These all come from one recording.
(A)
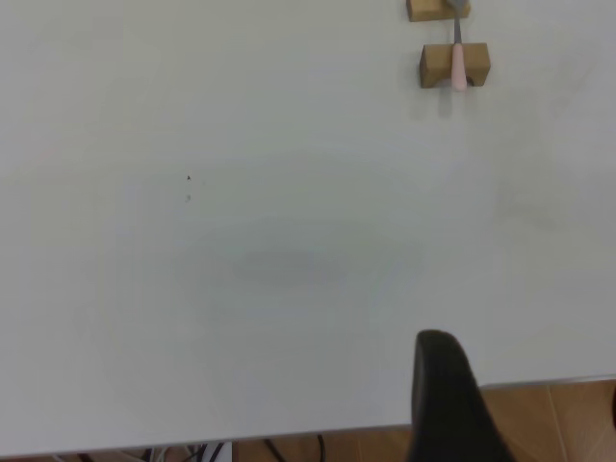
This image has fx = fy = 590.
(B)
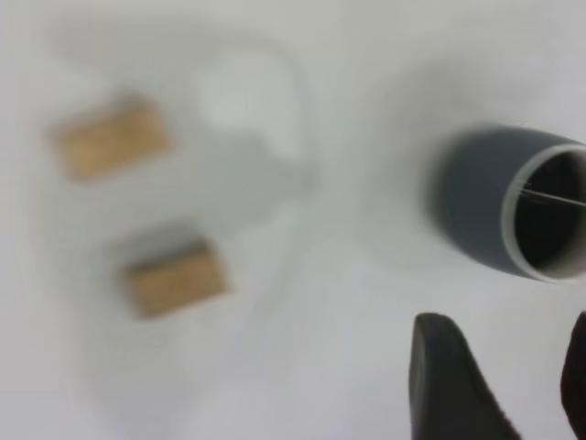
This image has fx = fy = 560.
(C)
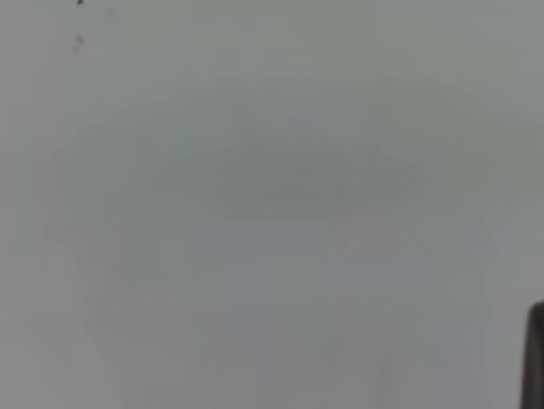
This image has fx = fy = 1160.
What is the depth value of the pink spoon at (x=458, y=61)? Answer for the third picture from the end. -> About 55.0 centimetres.
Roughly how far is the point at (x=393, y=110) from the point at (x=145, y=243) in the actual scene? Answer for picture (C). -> About 12.3 centimetres.
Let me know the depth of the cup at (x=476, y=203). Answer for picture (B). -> About 36.8 centimetres.
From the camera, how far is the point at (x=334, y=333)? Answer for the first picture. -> About 47.9 centimetres.
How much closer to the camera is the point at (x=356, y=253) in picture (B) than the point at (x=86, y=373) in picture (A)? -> 6.4 centimetres.
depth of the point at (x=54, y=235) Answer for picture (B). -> About 35.7 centimetres.
